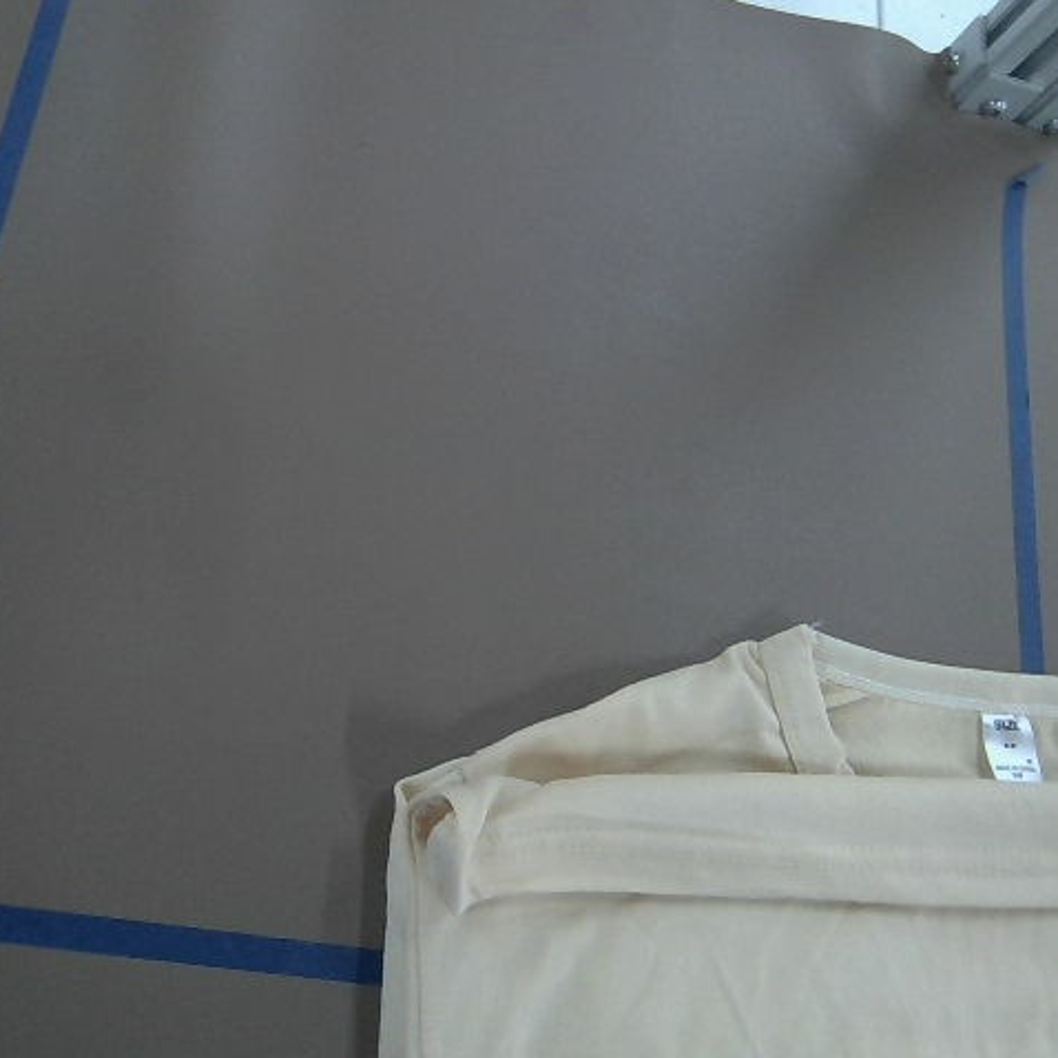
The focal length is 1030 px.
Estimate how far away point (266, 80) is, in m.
0.386
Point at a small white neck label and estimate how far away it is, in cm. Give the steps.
Location: (1012, 758)
Opposite edges: (1006, 716), (1016, 780)
Size in the image = √((1016 − 1006)² + (780 − 716)²) = 65 px
Physical size ≈ 2.3 cm
Distance from the camera = focal length × physical size / size in the image = 1030 × 2.3 / 65 = 36.4 cm
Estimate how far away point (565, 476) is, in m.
0.366
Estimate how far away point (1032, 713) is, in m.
0.379
